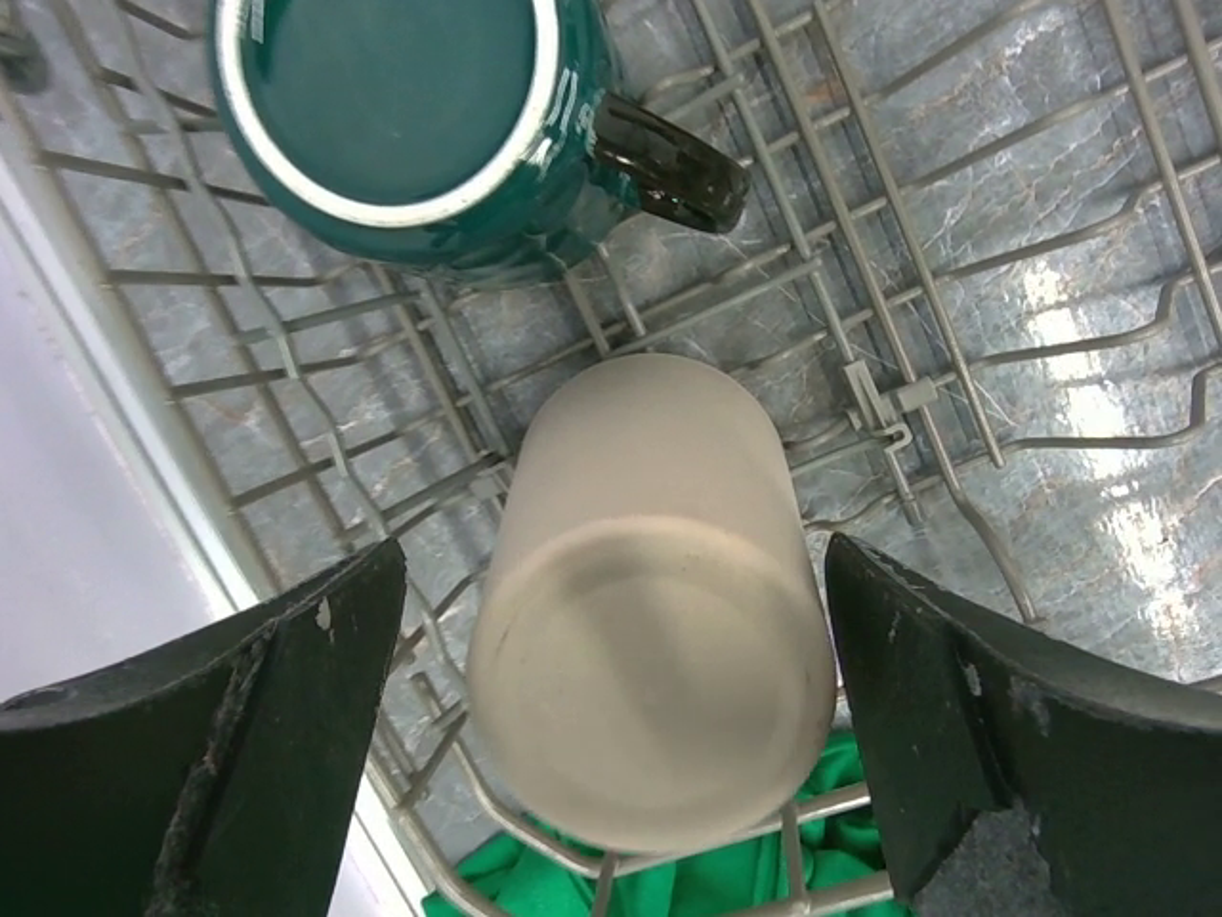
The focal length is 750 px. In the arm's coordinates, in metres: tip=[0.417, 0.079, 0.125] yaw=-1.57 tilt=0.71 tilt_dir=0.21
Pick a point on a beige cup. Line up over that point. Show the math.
Beige cup: at (650, 669)
Where the gripper would land: (613, 554)
Error right in the image ≈ 0.012 m
Error up in the image ≈ -0.008 m
Image right, in the arm's axes = (cos(yaw), sin(yaw)) = (cos(-1.57), sin(-1.57)) = (0.001, -1.000)
Image up, in the arm's axes = (-sin(yaw), cos(yaw)) = (1.000, 0.001)
Move = error right · image right + error up · image up = 0.012 · (0.001, -1.000) + (-0.008) · (1.000, 0.001) = (-0.008, -0.012) m
Target = tip + move = (0.417, 0.079) + (-0.008, -0.012) = (0.409, 0.067) m
Distance to move = √((-0.008)² + (-0.012)²) = 0.014 m
Lined up before moving (within 0.02 m)? 0.014 < 0.02, so yes
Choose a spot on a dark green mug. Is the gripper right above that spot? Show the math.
Dark green mug: at (401, 106)
Where the gripper would land: (613, 554)
Error right in the image ≈ -0.044 m
Error up in the image ≈ 0.088 m
Image right, in the arm's axes = (cos(yaw), sin(yaw)) = (cos(-1.57), sin(-1.57)) = (0.001, -1.000)
Image up, in the arm's axes = (-sin(yaw), cos(yaw)) = (1.000, 0.001)
Move = error right · image right + error up · image up = -0.044 · (0.001, -1.000) + 0.088 · (1.000, 0.001) = (0.088, 0.044) m
Target = tip + move = (0.417, 0.079) + (0.088, 0.044) = (0.505, 0.123) m
Distance to move = √(0.088² + 0.044²) = 0.098 m
Lined up (within 0.02 m)? 0.098 ≥ 0.02, so no
